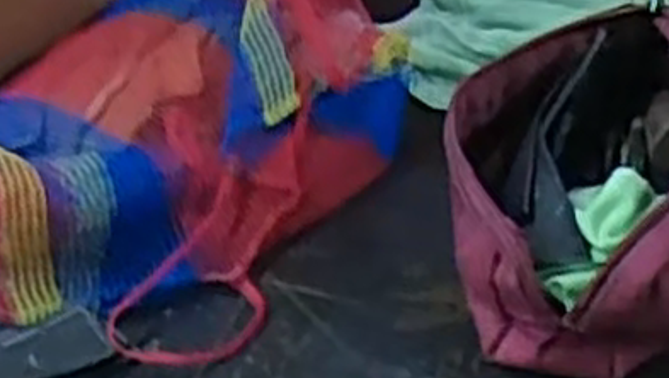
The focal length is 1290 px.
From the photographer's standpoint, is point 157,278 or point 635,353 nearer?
point 635,353

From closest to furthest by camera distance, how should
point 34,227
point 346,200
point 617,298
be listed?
point 617,298 → point 34,227 → point 346,200

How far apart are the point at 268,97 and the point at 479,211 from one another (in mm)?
146

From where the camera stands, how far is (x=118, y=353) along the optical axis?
50.6cm

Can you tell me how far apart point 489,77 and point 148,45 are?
0.581ft

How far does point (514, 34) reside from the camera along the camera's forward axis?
0.649 m

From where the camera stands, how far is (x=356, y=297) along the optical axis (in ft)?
1.765

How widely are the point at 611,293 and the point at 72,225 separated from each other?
0.217 meters

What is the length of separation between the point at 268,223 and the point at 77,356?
4.15 inches

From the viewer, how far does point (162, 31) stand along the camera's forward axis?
635mm

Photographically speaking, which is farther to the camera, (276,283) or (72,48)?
(72,48)

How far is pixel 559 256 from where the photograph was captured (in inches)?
19.19

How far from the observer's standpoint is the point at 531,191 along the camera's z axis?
516 mm

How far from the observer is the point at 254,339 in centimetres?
51.5

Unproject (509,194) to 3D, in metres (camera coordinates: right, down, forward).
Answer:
(0.069, 0.002, 0.509)

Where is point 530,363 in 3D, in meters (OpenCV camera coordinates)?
(0.073, 0.065, 0.479)

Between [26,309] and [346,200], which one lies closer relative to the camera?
[26,309]

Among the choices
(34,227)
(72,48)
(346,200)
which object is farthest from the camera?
(72,48)

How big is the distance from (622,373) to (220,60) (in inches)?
9.64

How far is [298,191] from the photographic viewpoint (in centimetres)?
57.2

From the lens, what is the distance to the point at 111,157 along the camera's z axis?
0.537 meters

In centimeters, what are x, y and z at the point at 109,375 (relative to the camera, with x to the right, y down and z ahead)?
(-8.7, 7.2, 50.1)

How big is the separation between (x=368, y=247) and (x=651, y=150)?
0.128 meters
